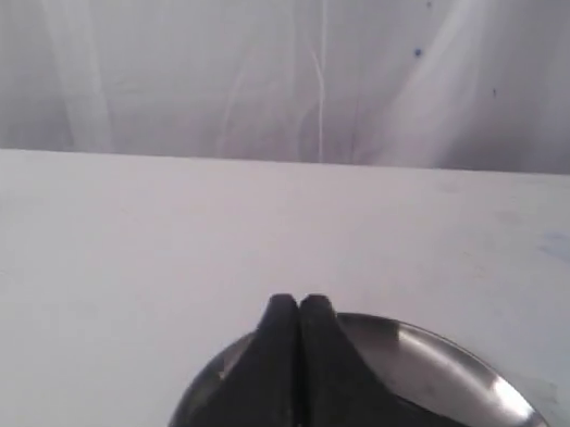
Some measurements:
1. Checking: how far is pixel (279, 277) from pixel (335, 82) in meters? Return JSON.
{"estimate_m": 0.371}
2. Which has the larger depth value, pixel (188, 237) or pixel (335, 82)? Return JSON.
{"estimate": "pixel (335, 82)"}
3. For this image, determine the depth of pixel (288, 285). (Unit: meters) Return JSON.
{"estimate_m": 0.520}
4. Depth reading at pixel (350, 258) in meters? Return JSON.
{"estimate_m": 0.569}
